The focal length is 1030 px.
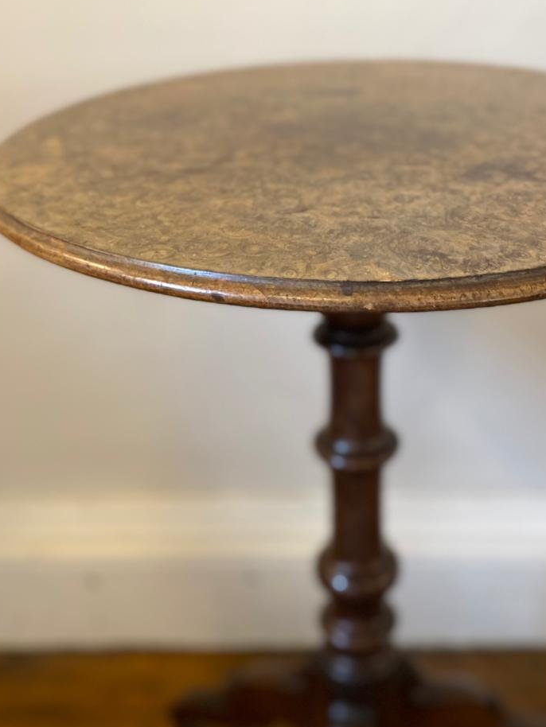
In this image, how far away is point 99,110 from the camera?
0.99m

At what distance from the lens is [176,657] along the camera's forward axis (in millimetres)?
1530

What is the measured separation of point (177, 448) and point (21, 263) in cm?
33

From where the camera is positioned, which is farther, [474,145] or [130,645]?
[130,645]

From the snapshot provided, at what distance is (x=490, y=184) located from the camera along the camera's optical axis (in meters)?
0.75

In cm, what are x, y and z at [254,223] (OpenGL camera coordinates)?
(-1, 10, -70)

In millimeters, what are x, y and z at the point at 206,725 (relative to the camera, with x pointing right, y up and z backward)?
(-88, -480, -1362)

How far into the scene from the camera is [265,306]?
0.63 m

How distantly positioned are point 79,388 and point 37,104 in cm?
39

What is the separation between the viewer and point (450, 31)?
119 centimetres

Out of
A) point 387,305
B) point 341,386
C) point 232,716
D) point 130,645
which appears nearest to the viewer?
point 387,305

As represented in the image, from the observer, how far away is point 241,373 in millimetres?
1391

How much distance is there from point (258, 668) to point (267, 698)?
0.14 ft

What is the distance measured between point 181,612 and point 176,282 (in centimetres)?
98

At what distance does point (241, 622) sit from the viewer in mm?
1528

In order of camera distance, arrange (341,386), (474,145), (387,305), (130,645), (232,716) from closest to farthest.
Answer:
(387,305) → (474,145) → (341,386) → (232,716) → (130,645)

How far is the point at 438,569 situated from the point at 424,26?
744mm

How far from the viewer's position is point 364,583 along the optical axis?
1114 mm

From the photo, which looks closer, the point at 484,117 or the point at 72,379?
the point at 484,117

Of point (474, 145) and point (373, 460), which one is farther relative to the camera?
point (373, 460)

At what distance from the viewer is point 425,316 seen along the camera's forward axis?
52.5 inches

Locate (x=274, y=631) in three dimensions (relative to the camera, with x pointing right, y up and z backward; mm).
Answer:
(2, -401, -1531)

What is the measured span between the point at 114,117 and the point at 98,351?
492 mm
